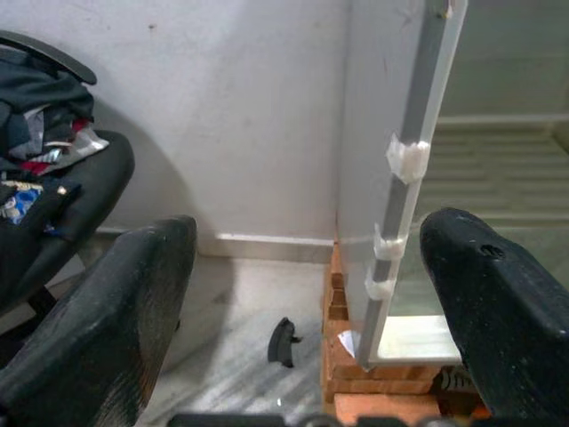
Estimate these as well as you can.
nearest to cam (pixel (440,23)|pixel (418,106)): pixel (440,23)
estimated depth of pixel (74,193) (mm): 623
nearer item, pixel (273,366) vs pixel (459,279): pixel (459,279)
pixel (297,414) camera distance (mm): 801
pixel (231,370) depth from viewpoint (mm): 879
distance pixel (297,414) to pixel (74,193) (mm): 640
